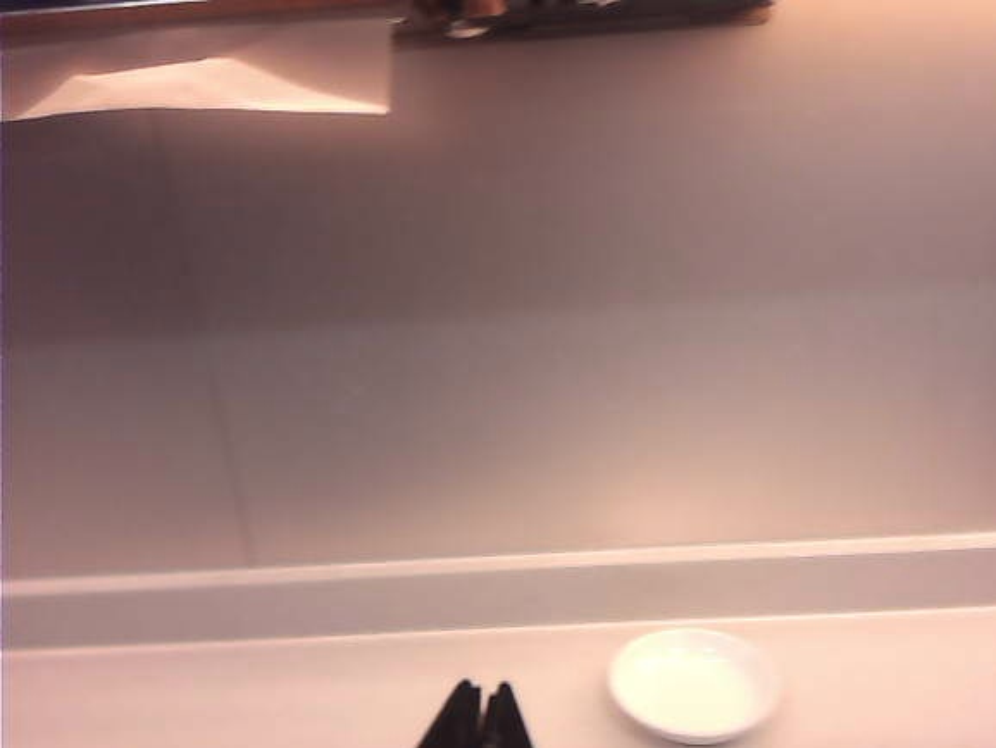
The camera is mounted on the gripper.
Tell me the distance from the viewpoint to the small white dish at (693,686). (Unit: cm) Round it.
50 cm

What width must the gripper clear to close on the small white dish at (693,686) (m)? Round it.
0.10 m

